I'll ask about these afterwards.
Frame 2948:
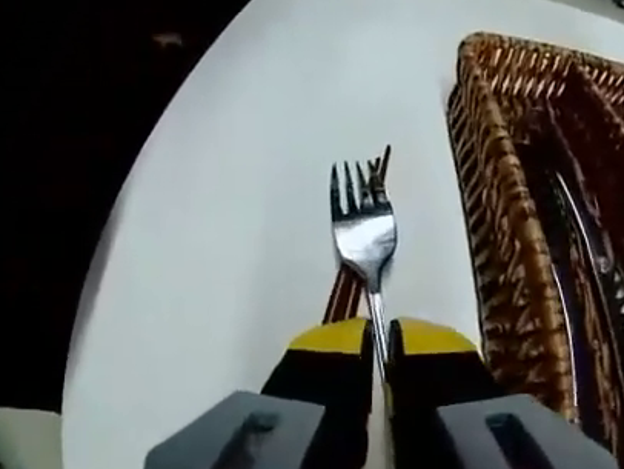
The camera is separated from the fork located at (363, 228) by 0.140 m.
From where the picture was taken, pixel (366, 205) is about 0.147 m away.
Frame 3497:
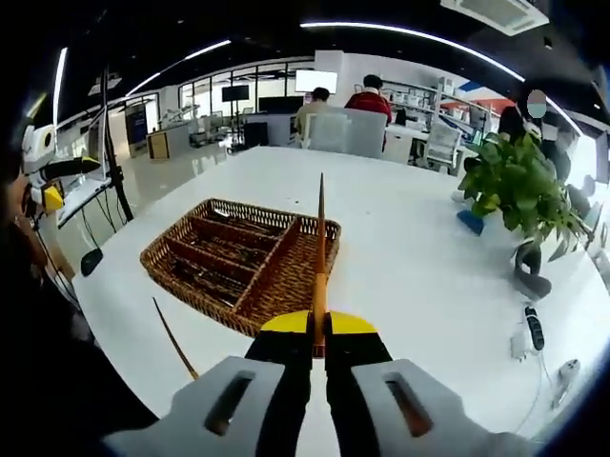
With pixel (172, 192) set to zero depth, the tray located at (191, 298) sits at -0.358 m.
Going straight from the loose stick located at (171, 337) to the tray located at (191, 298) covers 0.081 m.
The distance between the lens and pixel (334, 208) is 0.551 m.
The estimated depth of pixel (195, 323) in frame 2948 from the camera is 0.136 m.
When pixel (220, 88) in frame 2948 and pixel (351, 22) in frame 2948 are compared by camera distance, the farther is pixel (351, 22) in frame 2948.
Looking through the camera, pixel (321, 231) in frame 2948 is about 0.154 m away.
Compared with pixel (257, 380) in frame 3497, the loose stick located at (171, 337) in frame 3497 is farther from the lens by 0.166 m.
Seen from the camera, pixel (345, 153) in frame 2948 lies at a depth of 0.176 m.
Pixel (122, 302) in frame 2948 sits 0.144 m from the camera.
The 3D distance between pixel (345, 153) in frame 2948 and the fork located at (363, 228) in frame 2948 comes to 0.056 m.
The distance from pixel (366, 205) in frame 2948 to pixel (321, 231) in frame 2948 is 0.024 m.
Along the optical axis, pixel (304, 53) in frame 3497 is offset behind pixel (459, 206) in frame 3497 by 3.266 m.
